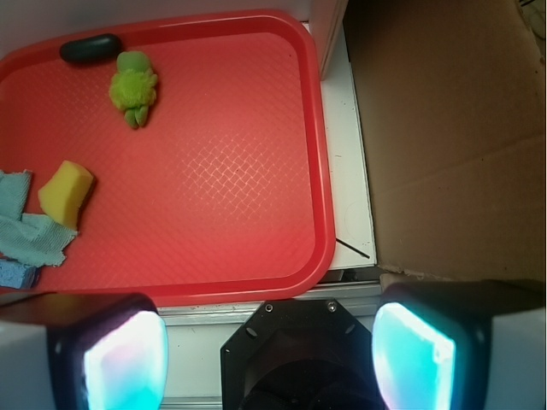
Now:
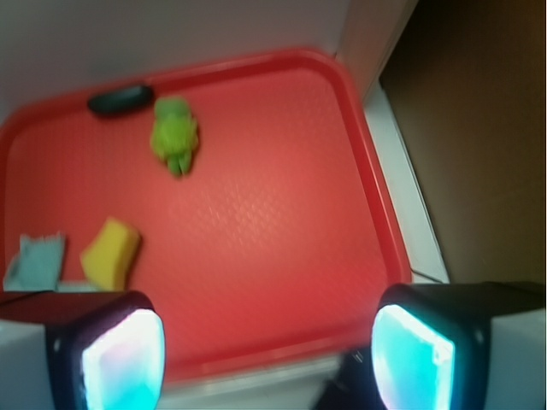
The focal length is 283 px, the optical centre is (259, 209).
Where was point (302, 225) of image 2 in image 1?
[243, 186]
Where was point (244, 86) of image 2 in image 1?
[208, 45]
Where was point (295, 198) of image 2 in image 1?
[240, 160]
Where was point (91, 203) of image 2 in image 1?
[56, 145]
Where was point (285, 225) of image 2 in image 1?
[227, 184]
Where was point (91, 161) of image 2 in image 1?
[59, 106]
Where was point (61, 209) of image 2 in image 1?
[30, 148]
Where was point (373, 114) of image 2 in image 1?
[332, 87]
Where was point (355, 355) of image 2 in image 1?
[274, 309]
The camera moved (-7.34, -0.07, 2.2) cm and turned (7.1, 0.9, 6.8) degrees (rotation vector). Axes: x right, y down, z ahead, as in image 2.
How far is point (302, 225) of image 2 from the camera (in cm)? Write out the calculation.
Match in image 1: (243, 186)
Lens distortion: small
Corrected for the turn = (243, 186) rotated by (-7.1, -0.9, -6.8) degrees = (238, 223)
Shift in x = 238 - 302 = -64 px
Pixels from centre = 238 - 259 = -21 px
Depth = (focal length * move right - pixels from centre * move ahead) / shift = (283 * (-7.34) - (-21) * 2.2) / (-64) = (-2077.22 - (-46.2)) / (-64) = -2031.02 / (-64) = 31.7 cm
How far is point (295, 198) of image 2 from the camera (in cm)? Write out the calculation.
Match in image 1: (240, 160)
Lens distortion: small
Corrected for the turn = (240, 160) rotated by (-7.1, -0.9, -6.8) degrees = (232, 198)
Shift in x = 232 - 295 = -63 px
Pixels from centre = 232 - 259 = -27 px
Depth = (focal length * move right - pixels from centre * move ahead) / shift = (283 * (-7.34) - (-27) * 2.2) / (-63) = (-2077.22 - (-59.4)) / (-63) = -2017.82 / (-63) = 32.0 cm
